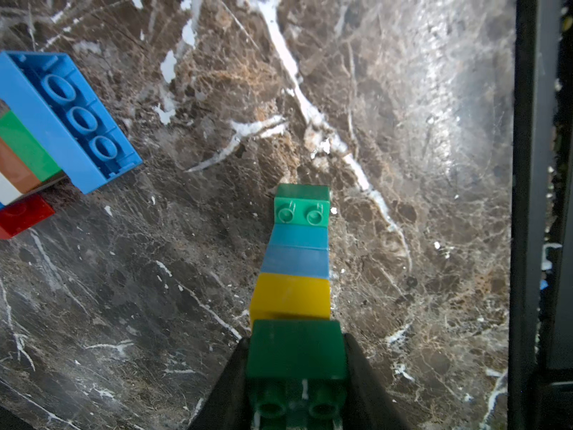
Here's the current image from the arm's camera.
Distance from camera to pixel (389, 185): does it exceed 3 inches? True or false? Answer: true
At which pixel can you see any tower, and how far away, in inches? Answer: (61, 115), 4.9 inches
